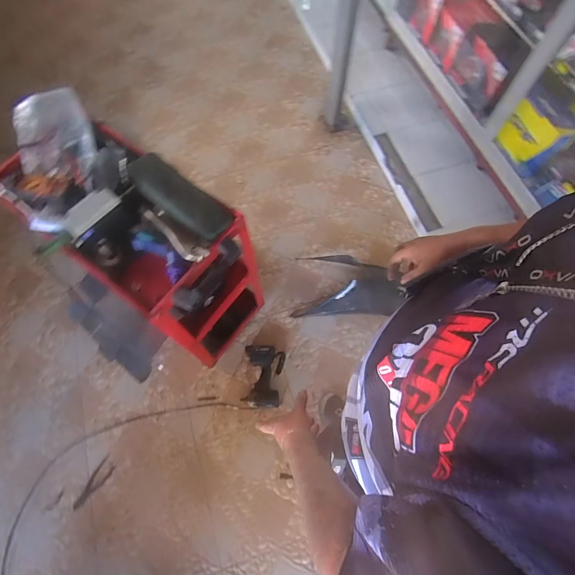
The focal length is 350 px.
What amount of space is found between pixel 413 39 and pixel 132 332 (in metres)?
2.134

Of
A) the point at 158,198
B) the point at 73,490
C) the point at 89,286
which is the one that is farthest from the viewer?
the point at 73,490

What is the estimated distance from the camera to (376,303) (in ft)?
4.566

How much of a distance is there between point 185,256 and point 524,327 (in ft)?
2.331

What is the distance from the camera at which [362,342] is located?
1440 millimetres

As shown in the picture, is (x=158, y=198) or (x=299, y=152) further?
(x=299, y=152)

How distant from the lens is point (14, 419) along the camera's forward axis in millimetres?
1335

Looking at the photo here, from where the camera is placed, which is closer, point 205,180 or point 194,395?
point 194,395

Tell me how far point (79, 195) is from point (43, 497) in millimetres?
1108

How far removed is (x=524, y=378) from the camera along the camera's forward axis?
0.176 meters

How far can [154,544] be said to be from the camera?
119.1 cm

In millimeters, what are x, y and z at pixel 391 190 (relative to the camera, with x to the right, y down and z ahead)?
(518, -483, 1734)

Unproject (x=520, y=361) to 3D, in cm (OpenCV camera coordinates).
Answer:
(12.5, 4.0, 18.7)

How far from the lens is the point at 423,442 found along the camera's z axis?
20.6 centimetres

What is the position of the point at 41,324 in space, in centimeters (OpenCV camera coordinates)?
(-105.7, 16.0, 149.9)

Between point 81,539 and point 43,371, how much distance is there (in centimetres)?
62.9

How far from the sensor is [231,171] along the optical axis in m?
1.809

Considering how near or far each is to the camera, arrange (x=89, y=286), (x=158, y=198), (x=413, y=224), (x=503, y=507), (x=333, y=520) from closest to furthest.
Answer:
(x=503, y=507) < (x=333, y=520) < (x=158, y=198) < (x=89, y=286) < (x=413, y=224)

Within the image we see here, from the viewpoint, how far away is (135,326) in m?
1.049

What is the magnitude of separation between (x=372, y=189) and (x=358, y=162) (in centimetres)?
18.1

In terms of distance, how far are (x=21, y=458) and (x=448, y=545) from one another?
5.341 feet

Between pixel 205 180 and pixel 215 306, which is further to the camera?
pixel 205 180

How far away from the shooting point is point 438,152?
176.6 centimetres
